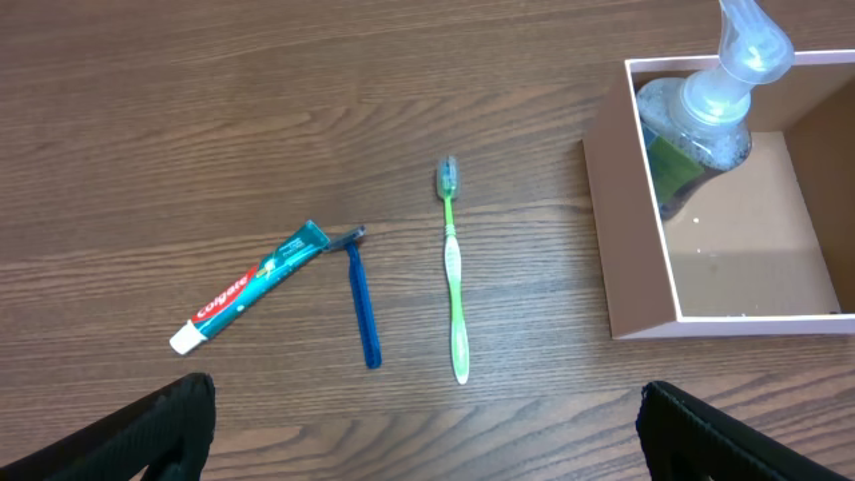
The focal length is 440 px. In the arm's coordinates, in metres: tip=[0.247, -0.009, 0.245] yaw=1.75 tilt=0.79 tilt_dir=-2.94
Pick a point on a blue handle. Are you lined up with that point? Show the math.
Blue handle: pixel (357, 271)
Going straight down, the gripper lands at: (434, 394)
Error right in the image ≈ -0.065 m
Error up in the image ≈ 0.097 m
Image right, in the arm's axes = (cos(yaw), sin(yaw)) = (cos(1.75), sin(1.75)) = (-0.178, 0.984)
Image up, in the arm's axes = (-sin(yaw), cos(yaw)) = (-0.984, -0.178)
Move = error right × image right + error up × image up = -0.065 × (-0.178, 0.984) + 0.097 × (-0.984, -0.178) = (-0.084, -0.081) m
Goal = tip + move = (0.247, -0.009) + (-0.084, -0.081) = (0.163, -0.090) m
Length of the move = √((-0.084)² + (-0.081)²) = 0.117 m
Lined up (within 0.02 m)? 0.117 ≥ 0.02, so no
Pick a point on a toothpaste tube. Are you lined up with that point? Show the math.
Toothpaste tube: pixel (307, 242)
Going straight down, the gripper lands at: (434, 394)
Error right in the image ≈ -0.109 m
Error up in the image ≈ 0.122 m
Image right, in the arm's axes = (cos(yaw), sin(yaw)) = (cos(1.75), sin(1.75)) = (-0.178, 0.984)
Image up, in the arm's axes = (-sin(yaw), cos(yaw)) = (-0.984, -0.178)
Move = error right × image right + error up × image up = -0.109 × (-0.178, 0.984) + 0.122 × (-0.984, -0.178) = (-0.101, -0.129) m
Goal = tip + move = (0.247, -0.009) + (-0.101, -0.129) = (0.146, -0.138) m
Length of the move = √((-0.101)² + (-0.129)²) = 0.164 m
Lined up (within 0.02 m)? 0.164 ≥ 0.02, so no
